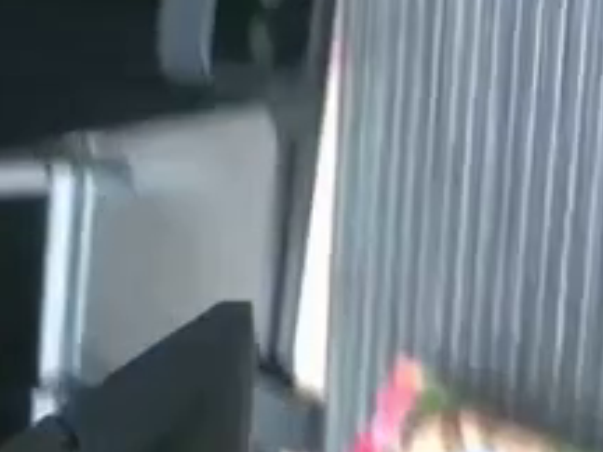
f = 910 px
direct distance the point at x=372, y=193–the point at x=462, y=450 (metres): 0.092
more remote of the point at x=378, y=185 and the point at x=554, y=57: point at x=378, y=185
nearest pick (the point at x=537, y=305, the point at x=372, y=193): point at x=537, y=305
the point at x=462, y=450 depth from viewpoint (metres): 0.248
